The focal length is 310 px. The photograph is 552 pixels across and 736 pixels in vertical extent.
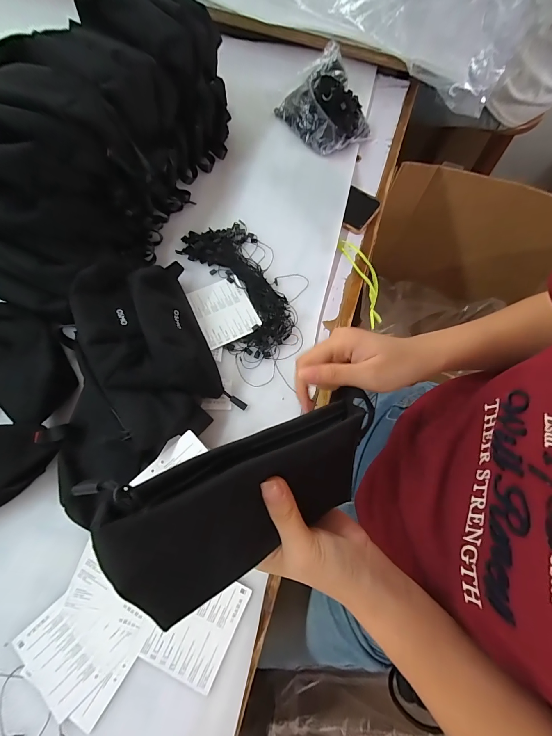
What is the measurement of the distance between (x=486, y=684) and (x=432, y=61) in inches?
34.01

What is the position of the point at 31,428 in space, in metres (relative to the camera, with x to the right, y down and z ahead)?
(-0.278, 0.069, 0.351)

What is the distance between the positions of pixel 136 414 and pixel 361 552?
0.26m

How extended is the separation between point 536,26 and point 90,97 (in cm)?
91.2

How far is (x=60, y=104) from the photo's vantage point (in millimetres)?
317

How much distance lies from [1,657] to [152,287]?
1.373 feet

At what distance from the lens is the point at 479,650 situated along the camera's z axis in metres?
0.24

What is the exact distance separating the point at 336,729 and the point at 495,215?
1206 millimetres

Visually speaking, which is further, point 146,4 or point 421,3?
point 421,3

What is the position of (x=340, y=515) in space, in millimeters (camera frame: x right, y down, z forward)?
(52, 121, 253)

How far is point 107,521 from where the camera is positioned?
5.22 inches

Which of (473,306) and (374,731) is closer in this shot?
(374,731)

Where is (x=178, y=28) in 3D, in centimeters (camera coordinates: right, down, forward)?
(-13.0, -45.3, 41.2)

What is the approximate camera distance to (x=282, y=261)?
480mm

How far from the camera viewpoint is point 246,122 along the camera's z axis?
22.35 inches

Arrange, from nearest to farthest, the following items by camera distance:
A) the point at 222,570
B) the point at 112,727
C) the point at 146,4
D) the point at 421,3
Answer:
the point at 222,570, the point at 112,727, the point at 146,4, the point at 421,3

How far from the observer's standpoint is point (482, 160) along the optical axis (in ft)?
3.57

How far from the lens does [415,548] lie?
0.27 meters

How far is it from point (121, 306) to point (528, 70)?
1.05 meters

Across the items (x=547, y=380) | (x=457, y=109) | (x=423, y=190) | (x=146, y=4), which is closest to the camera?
(x=547, y=380)

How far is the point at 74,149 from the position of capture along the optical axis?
342 mm

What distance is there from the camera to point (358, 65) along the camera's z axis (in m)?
0.63

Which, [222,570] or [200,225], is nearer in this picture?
[222,570]
